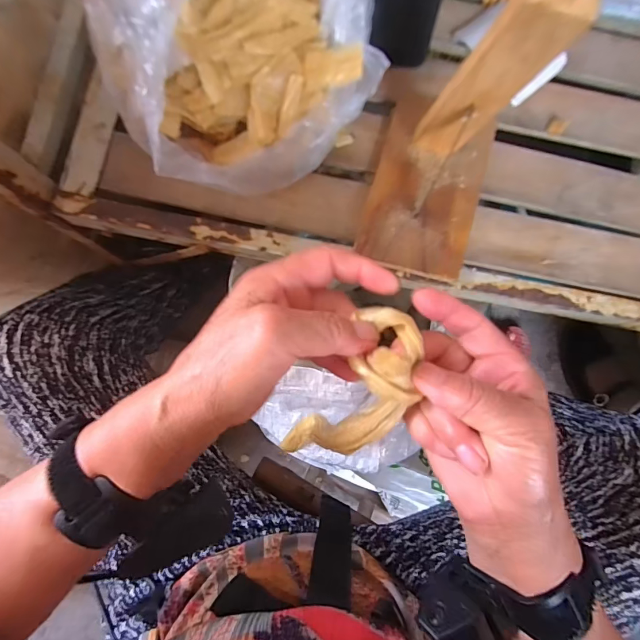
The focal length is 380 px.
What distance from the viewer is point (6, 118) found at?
32.6 cm

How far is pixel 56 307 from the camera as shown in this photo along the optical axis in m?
0.36

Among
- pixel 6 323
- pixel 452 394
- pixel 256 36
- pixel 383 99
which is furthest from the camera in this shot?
pixel 383 99

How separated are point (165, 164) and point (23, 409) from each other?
0.786ft

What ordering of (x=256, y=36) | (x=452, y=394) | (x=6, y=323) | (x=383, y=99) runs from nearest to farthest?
(x=452, y=394) → (x=256, y=36) → (x=6, y=323) → (x=383, y=99)

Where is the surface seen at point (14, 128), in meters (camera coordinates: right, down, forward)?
(-0.268, -0.168, 0.334)

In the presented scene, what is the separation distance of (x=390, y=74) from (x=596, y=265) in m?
0.28

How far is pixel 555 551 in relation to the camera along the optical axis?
0.20 m

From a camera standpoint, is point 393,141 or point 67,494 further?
point 393,141

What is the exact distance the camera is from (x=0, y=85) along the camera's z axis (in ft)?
1.02

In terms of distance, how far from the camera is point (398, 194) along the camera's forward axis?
14.19 inches

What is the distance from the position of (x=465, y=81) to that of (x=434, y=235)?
0.413 ft

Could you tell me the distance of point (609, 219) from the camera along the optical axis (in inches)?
15.39

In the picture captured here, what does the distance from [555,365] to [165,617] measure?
72.5cm

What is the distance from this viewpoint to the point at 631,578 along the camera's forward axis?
299 millimetres

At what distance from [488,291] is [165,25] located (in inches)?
13.36

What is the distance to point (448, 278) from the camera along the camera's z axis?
355mm

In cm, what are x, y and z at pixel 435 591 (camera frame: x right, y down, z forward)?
(6.8, 16.1, 22.6)

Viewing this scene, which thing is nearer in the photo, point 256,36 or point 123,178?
point 256,36

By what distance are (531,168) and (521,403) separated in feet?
1.02

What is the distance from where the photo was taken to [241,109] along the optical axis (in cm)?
32.2

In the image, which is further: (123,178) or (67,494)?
(123,178)

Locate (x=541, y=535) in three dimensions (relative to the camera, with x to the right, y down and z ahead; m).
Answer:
(0.113, 0.110, 0.195)
